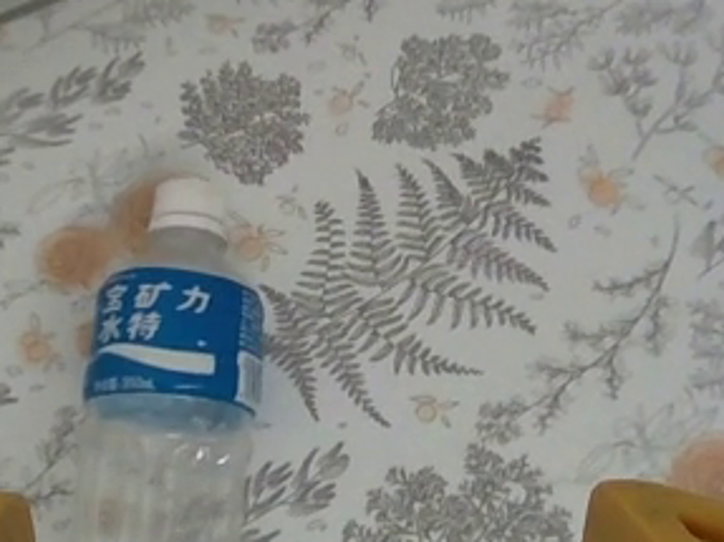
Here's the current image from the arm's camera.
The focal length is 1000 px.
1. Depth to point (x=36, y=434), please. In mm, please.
396 millimetres.
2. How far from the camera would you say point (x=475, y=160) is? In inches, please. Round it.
18 inches.
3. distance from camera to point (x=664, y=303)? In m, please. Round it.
0.43 metres.
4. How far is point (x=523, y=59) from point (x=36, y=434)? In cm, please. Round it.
27 centimetres.
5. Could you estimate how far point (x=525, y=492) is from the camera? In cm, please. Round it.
40 centimetres.
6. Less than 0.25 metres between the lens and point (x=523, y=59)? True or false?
False.
